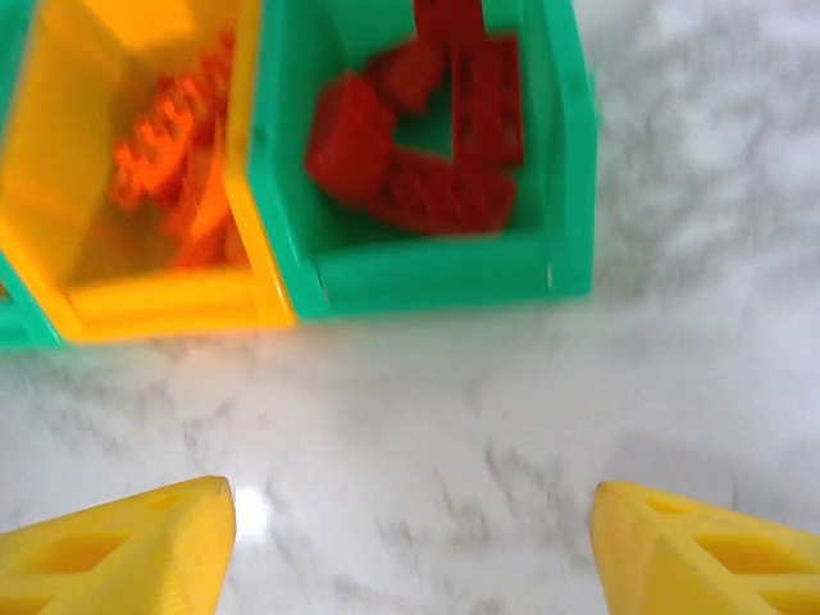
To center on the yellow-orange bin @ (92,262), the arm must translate left.
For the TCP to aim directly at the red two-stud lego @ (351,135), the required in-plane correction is 3 cm to the left and 5 cm up.
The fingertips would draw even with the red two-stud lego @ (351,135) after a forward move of 15 cm.
